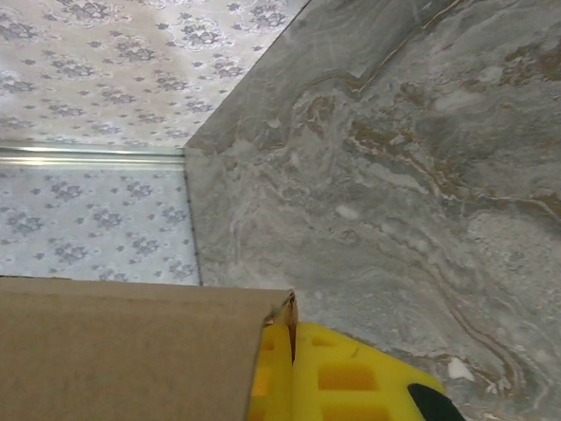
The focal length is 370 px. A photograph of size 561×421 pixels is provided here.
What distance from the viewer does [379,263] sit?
36.7 centimetres

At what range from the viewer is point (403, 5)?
326 mm

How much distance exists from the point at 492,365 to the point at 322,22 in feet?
1.238

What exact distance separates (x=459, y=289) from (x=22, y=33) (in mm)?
513

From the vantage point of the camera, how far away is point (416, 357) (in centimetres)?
33.6

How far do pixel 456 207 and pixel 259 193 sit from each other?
30.8 cm

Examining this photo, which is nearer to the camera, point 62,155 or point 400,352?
point 400,352

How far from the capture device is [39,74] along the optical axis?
47.8 cm

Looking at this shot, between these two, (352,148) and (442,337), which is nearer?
(442,337)

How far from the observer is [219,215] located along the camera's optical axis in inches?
26.19

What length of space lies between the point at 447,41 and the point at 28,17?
0.416 m

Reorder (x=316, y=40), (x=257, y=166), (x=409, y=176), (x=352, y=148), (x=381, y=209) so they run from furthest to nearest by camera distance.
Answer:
(x=257, y=166), (x=316, y=40), (x=352, y=148), (x=381, y=209), (x=409, y=176)

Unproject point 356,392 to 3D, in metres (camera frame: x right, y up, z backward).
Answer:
(0.013, -0.031, -0.062)

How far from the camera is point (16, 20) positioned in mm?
387

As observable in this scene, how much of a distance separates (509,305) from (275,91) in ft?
1.220

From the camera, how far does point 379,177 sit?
1.185 ft

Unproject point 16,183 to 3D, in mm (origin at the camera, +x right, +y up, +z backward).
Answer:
(-459, 47, -647)

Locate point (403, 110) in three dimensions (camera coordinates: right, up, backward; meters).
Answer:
(0.112, 0.091, -0.334)

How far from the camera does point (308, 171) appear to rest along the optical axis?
451 mm

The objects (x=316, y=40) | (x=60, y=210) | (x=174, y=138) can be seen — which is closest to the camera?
(x=316, y=40)

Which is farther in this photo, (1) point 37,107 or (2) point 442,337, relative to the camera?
(1) point 37,107

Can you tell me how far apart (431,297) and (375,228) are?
0.275 feet

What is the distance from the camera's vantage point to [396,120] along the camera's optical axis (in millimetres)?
340
